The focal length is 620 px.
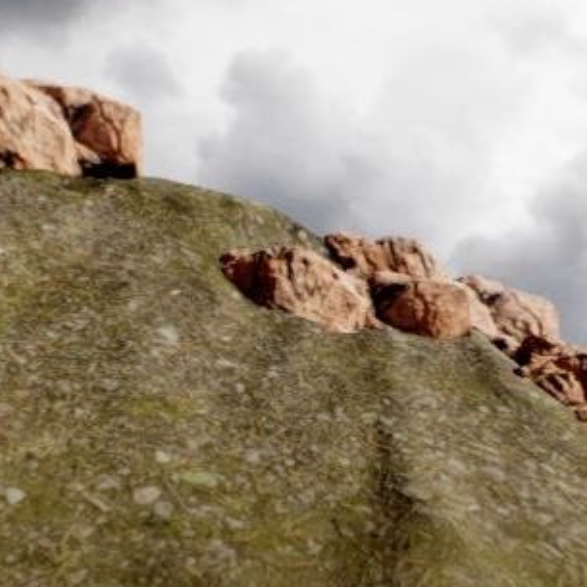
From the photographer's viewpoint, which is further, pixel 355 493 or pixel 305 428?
pixel 305 428

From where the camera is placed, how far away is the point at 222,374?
42822 mm

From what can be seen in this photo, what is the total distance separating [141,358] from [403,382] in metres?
18.3

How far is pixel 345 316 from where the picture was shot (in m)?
56.0

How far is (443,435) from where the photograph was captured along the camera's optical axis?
120 feet

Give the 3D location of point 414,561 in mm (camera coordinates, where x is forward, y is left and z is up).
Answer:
(24415, -5087, -11264)

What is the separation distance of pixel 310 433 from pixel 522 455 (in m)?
13.2

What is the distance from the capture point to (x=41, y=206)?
65288mm

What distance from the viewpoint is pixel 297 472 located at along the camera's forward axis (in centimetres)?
3200

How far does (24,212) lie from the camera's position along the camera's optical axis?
62.7m

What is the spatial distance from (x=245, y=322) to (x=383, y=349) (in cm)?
1178

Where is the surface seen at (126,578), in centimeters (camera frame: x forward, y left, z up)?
(2386, 651, -1130)

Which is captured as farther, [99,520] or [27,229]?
[27,229]

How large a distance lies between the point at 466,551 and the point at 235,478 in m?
12.1

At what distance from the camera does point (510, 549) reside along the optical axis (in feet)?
86.5

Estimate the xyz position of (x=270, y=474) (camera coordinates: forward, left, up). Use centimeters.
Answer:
(3172, 114, -964)

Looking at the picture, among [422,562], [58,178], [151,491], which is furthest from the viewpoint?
[58,178]

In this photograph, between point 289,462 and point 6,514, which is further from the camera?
point 289,462

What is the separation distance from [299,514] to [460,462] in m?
10.7

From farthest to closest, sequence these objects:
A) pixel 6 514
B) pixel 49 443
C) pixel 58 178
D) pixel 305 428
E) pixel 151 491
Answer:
pixel 58 178, pixel 305 428, pixel 49 443, pixel 151 491, pixel 6 514

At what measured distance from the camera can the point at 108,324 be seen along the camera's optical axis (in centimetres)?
4533

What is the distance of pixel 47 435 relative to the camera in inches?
1287

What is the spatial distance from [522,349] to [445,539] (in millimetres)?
35271
